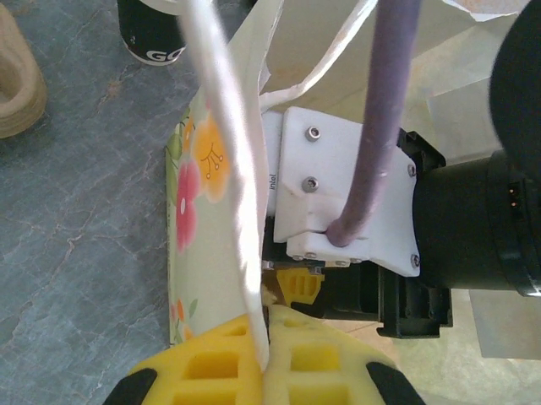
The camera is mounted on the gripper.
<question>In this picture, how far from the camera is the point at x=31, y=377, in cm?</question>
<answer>25.5 cm.</answer>
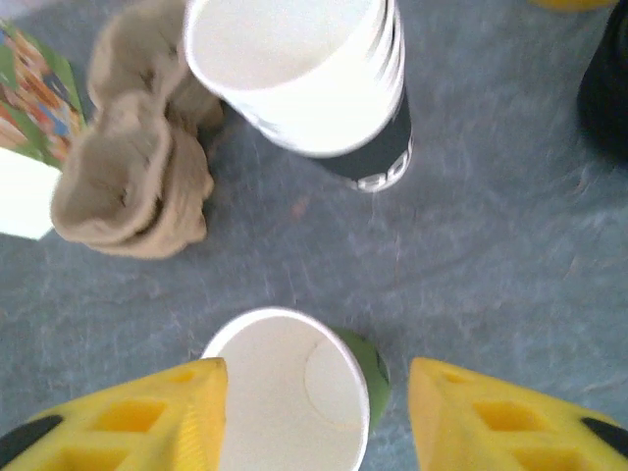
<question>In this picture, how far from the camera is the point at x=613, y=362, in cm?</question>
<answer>21.3 cm.</answer>
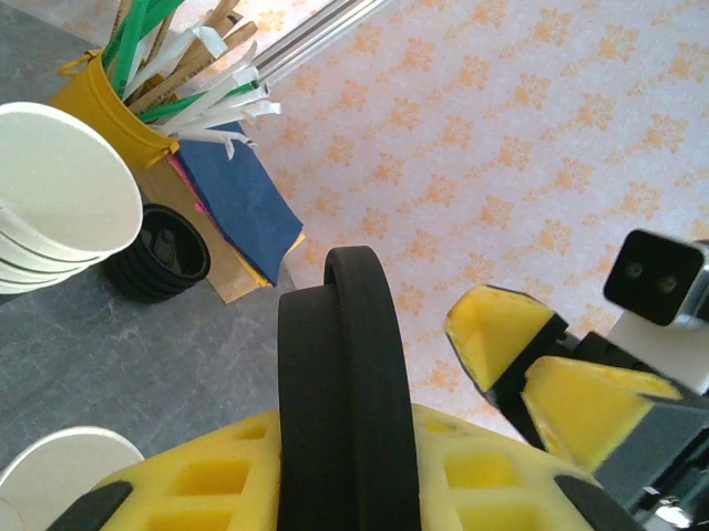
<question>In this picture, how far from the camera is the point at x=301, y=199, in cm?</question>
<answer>79.2 cm.</answer>
